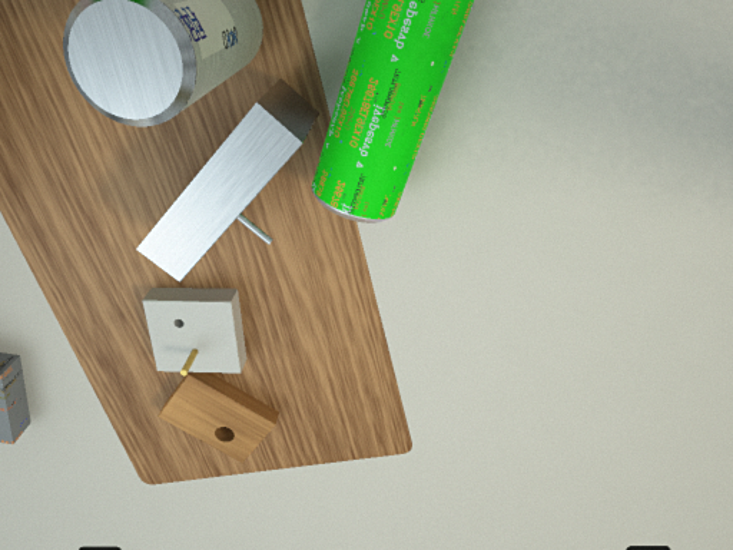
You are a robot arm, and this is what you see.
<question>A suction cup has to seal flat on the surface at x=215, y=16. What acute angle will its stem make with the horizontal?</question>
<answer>Roughly 0°.</answer>
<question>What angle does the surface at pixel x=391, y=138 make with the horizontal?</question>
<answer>Roughly 18°.</answer>
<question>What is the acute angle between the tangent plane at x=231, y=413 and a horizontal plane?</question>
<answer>Roughly 0°.</answer>
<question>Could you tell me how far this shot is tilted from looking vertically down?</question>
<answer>Roughly 28°.</answer>
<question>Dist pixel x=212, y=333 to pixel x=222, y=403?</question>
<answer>Roughly 6.6cm.</answer>
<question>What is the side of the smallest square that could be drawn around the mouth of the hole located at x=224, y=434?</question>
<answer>Roughly 1.6cm.</answer>
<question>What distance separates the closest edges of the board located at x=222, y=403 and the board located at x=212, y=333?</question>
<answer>Roughly 0.5cm.</answer>
